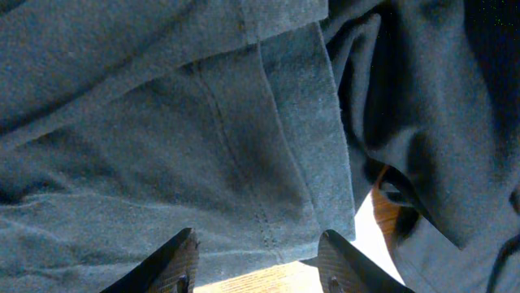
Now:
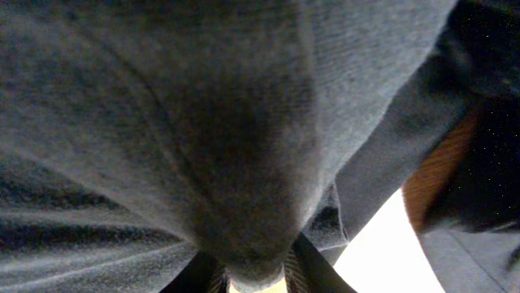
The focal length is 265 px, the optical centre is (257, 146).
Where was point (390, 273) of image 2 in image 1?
out of view
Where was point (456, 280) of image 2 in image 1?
out of view
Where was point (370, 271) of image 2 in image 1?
out of view
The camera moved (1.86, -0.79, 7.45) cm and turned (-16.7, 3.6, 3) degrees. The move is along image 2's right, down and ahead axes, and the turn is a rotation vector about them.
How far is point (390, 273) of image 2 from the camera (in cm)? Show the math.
Same point in image 1: out of view, so can't triangulate
Depth by eye ≈ 13.1 cm
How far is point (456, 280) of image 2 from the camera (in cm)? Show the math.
Same point in image 1: out of view, so can't triangulate
Depth by eye ≈ 13.4 cm
